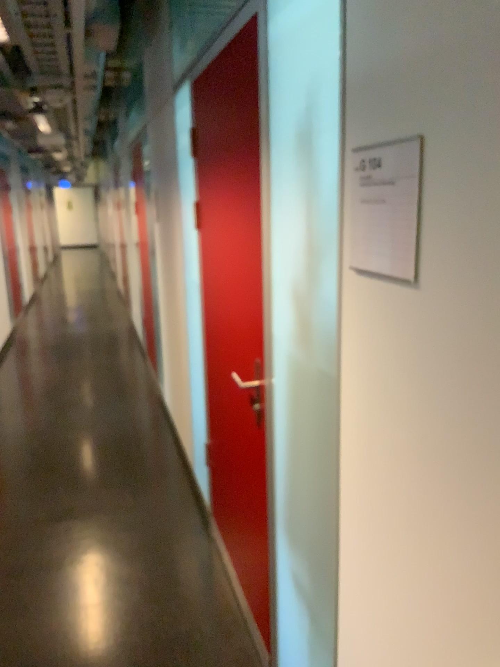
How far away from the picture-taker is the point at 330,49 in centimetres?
107

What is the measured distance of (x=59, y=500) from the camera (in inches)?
125

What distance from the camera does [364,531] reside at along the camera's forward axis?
1110mm

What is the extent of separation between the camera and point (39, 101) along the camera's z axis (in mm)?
3674

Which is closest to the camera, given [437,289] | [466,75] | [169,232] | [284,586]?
[466,75]

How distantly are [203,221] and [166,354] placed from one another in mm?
1363

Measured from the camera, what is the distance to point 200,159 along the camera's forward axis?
86.4 inches

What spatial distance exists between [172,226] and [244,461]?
5.08 feet

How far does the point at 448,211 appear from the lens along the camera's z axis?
76 cm

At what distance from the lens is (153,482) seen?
3.35 meters

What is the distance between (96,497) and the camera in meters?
3.19

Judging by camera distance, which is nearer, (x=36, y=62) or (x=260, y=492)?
(x=260, y=492)

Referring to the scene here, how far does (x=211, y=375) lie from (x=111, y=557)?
39.9 inches

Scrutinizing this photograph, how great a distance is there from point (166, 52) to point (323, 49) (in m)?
2.10

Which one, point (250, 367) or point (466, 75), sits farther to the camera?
point (250, 367)

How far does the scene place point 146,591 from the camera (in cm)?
242

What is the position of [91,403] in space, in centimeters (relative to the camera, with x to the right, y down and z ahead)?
(-131, 64, 469)

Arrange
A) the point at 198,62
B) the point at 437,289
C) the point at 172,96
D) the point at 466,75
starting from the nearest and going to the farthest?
the point at 466,75 < the point at 437,289 < the point at 198,62 < the point at 172,96

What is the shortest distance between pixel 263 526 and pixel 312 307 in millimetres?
921

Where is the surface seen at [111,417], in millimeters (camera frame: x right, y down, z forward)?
(-1063, 704, 4391)

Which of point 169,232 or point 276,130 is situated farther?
point 169,232

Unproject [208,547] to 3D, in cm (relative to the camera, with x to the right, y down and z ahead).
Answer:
(-19, 106, 270)

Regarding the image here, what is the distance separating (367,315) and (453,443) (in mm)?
301
